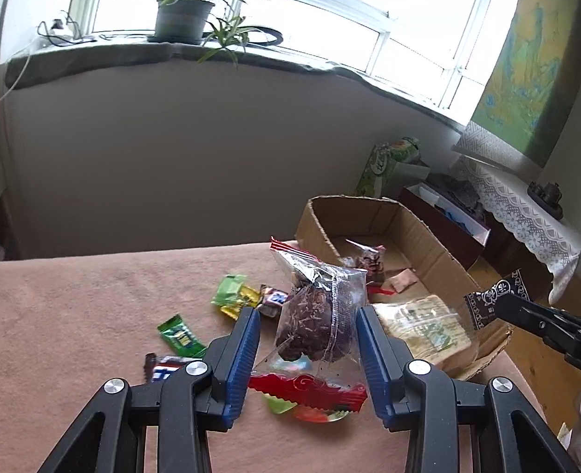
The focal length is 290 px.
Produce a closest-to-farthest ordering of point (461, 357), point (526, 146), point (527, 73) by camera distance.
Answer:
point (461, 357) → point (527, 73) → point (526, 146)

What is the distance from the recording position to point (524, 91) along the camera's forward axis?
0.920 m

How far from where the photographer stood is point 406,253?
0.398m

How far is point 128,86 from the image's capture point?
485 millimetres

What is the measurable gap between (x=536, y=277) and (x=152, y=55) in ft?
5.708

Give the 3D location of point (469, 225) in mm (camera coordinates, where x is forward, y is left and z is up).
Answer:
(837, -606, 40)

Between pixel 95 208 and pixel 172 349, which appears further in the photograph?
pixel 95 208

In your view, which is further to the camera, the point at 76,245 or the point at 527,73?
the point at 527,73

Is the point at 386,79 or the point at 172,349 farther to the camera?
the point at 386,79

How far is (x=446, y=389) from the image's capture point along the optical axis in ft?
0.203

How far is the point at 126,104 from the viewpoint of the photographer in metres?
0.509

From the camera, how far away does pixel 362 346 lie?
103 millimetres

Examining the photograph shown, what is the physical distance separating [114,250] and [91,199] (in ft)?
0.609

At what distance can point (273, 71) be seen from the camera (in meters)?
0.605

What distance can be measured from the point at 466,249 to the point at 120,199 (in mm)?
961

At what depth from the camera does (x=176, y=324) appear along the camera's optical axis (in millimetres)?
234

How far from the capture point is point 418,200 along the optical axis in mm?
781

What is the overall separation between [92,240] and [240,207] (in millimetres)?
457

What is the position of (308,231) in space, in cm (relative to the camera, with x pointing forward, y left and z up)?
(33.6, -2.1, 0.5)

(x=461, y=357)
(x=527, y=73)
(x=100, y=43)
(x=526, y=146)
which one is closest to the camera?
(x=461, y=357)

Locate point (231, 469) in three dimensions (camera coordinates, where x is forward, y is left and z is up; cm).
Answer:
(15.1, 4.5, -16.5)

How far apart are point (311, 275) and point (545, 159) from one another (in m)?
2.428
